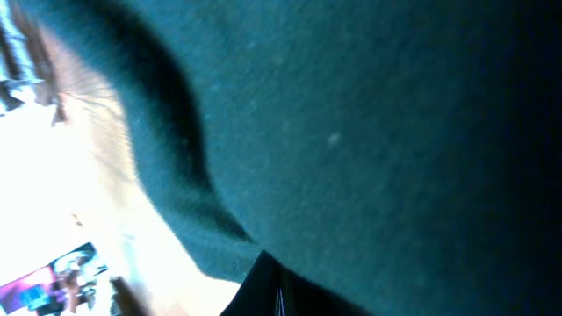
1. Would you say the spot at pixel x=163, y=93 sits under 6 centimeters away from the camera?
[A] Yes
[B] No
B
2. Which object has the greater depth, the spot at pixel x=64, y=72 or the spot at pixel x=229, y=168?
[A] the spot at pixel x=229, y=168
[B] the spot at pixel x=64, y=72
B
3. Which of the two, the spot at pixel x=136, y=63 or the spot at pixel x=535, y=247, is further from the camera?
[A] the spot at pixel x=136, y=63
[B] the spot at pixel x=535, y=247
A
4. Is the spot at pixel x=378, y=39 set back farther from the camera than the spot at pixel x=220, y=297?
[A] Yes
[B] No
B
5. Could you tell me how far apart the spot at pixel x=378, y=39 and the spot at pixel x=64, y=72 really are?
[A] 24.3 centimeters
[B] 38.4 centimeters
B
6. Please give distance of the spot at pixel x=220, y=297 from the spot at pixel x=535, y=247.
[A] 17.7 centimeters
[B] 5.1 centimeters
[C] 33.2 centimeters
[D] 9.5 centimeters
A
